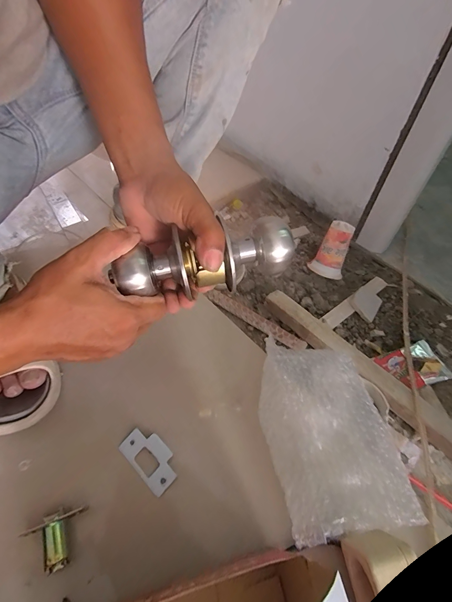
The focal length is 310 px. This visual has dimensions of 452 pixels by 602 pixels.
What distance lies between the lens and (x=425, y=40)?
43.2cm

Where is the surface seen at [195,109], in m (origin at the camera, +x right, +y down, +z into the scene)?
(-0.038, -0.236, 0.376)

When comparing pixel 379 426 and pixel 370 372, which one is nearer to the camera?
pixel 379 426

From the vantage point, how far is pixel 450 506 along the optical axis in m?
0.347

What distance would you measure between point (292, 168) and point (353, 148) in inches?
5.69

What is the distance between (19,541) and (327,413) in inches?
12.59

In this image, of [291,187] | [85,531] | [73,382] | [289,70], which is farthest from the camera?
[291,187]

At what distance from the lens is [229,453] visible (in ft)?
1.159

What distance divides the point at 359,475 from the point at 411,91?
537 millimetres

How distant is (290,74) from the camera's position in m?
0.606

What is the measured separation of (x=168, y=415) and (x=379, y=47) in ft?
2.110

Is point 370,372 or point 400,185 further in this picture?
point 400,185

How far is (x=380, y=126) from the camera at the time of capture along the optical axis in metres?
0.520

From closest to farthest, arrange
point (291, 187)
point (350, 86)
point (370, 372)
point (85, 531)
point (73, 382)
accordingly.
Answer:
1. point (85, 531)
2. point (73, 382)
3. point (370, 372)
4. point (350, 86)
5. point (291, 187)

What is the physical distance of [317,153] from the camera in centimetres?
62.0

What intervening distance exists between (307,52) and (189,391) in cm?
64.5

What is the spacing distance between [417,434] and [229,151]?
728 millimetres

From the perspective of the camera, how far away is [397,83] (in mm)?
481

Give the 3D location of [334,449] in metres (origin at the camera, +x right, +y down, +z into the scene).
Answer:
(0.107, 0.146, 0.302)

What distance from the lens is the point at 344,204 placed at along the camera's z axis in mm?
635

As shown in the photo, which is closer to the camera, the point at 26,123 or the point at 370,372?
the point at 26,123

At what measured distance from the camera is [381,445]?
1.001 ft

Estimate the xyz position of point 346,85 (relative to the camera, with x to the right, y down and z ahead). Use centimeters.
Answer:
(21.4, -38.4, 54.7)
